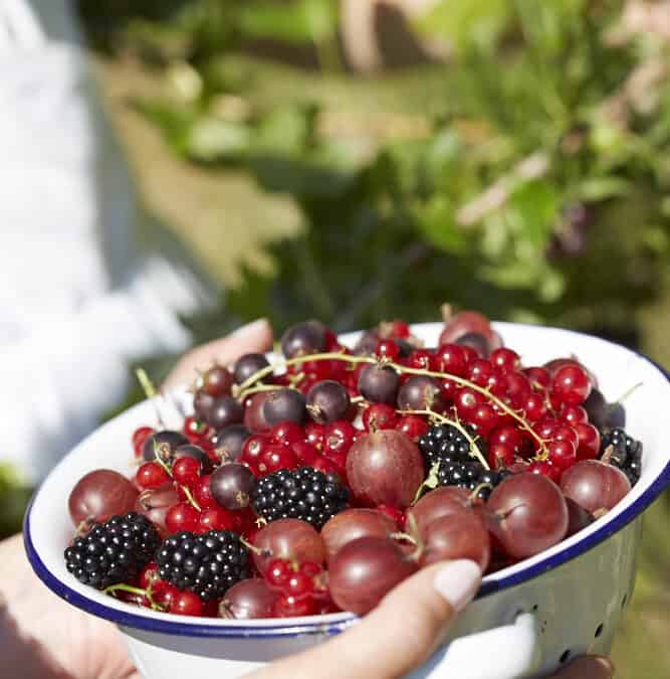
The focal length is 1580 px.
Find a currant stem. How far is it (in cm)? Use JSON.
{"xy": [400, 370], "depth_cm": 49.5}
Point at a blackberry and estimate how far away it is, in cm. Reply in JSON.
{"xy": [299, 496], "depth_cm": 44.6}
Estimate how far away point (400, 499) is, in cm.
45.3
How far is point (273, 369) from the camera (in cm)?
52.3
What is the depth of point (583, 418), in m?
0.486
